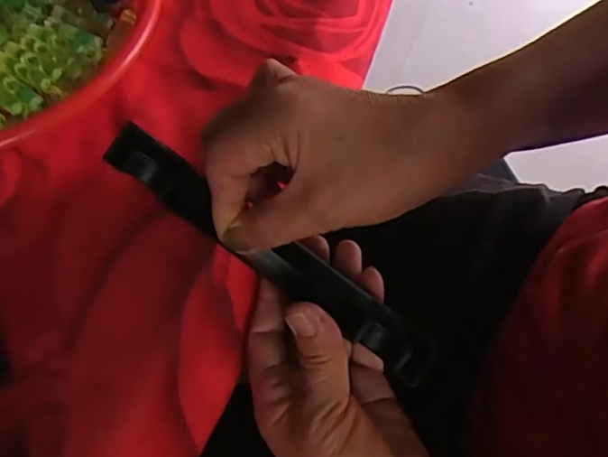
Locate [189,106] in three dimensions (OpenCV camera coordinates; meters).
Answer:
(-0.071, -0.076, 0.364)

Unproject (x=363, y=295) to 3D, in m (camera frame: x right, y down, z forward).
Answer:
(0.032, 0.036, 0.314)

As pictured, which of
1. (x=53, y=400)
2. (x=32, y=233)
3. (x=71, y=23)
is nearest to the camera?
(x=53, y=400)

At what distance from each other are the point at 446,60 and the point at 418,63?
68mm

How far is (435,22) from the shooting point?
1.14 meters

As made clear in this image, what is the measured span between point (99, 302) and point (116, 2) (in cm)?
20.4

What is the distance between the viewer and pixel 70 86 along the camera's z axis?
353 millimetres

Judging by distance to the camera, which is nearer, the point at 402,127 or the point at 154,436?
the point at 402,127

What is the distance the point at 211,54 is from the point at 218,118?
12.3 centimetres

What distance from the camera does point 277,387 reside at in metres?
0.30

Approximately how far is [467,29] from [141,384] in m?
1.07

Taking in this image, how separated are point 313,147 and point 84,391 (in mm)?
161

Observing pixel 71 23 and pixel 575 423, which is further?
pixel 71 23

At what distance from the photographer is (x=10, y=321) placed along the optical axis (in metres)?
0.30

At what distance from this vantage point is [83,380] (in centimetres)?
28.6

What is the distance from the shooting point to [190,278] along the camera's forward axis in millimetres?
313

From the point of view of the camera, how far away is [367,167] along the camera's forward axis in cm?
25.2

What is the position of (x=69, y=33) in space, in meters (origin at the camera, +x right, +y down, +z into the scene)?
(-0.147, -0.122, 0.369)

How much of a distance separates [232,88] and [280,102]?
134mm

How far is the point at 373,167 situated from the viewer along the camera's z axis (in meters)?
0.25

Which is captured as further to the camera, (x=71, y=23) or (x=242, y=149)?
(x=71, y=23)

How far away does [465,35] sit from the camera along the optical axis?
115.6 centimetres

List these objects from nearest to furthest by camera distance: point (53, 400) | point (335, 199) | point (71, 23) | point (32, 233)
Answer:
point (335, 199) → point (53, 400) → point (32, 233) → point (71, 23)
